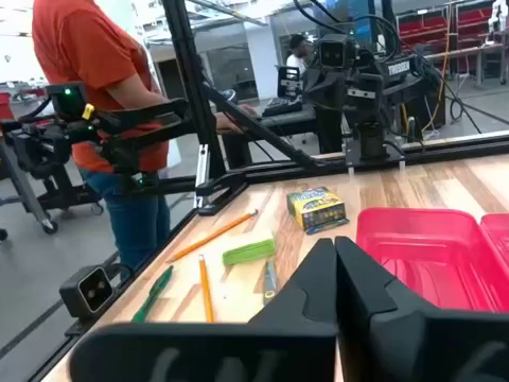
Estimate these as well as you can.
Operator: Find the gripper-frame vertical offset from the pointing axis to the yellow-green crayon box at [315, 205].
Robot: 5.8 in down
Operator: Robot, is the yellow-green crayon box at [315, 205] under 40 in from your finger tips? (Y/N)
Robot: Y
